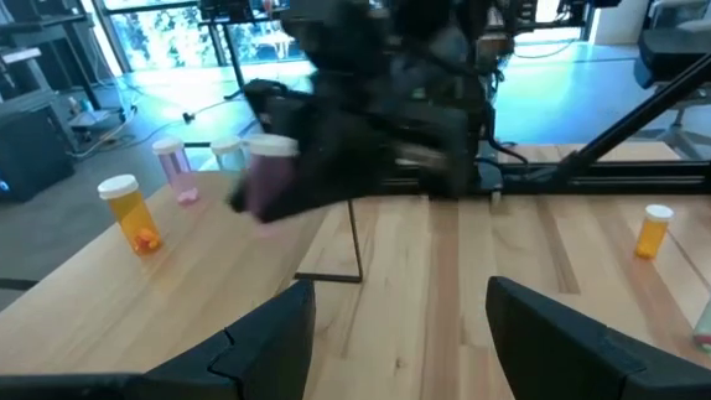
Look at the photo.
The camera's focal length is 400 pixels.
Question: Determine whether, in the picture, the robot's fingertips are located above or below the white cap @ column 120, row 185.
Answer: below

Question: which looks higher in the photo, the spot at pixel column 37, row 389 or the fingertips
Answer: the fingertips

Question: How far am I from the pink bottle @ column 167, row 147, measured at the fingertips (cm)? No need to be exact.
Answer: 35 cm

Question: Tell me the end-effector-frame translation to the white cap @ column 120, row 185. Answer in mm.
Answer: left: 206 mm / down: 22 mm / forward: 214 mm

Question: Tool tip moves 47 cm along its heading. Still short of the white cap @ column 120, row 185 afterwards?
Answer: no

